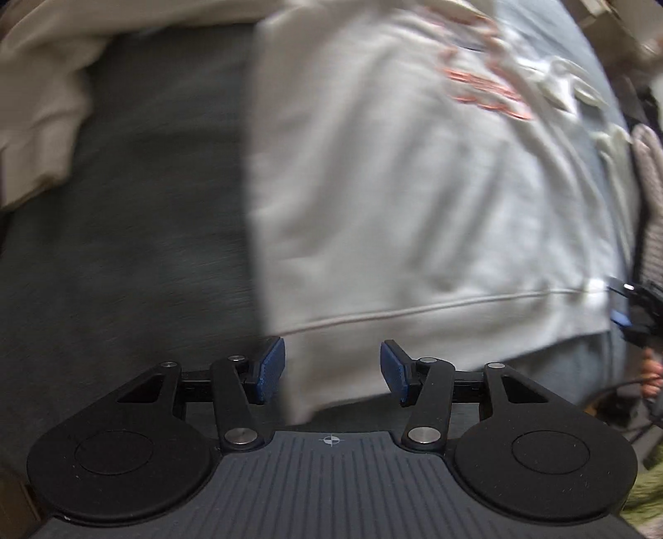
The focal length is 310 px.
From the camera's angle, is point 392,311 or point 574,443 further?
point 392,311

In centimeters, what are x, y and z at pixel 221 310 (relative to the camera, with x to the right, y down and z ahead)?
(-6.6, 2.1, 17.3)

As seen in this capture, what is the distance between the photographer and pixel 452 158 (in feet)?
0.757

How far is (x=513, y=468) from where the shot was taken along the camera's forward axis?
0.045 m

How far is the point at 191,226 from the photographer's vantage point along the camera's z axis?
17.2 centimetres

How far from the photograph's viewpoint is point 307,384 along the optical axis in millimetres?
184

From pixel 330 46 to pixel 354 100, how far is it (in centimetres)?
6.0

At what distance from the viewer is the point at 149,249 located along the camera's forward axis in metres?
0.166

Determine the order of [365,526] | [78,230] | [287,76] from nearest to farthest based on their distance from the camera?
[365,526] < [78,230] < [287,76]

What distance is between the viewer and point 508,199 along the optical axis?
0.249 meters

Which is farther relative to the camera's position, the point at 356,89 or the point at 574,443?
the point at 356,89

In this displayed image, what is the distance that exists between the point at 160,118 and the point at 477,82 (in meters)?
0.300

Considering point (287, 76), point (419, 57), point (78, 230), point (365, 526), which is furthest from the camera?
point (419, 57)

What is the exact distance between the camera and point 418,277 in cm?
21.2

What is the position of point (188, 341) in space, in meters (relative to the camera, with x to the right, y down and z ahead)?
(-0.085, 0.039, 0.164)

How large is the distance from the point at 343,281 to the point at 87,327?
0.556 ft

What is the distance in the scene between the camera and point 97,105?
154 millimetres

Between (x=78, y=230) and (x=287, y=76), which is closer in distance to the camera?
(x=78, y=230)

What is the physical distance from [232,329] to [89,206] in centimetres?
13.1

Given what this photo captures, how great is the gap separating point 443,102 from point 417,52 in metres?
0.063

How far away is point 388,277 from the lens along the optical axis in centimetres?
20.5

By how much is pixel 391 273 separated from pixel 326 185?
7.2cm

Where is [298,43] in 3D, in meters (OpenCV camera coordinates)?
(-0.029, -0.183, 0.197)
